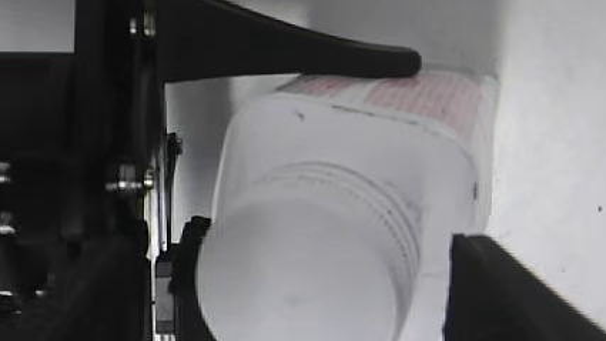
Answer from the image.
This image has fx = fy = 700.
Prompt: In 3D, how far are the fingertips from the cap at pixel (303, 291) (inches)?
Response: 0.1 inches

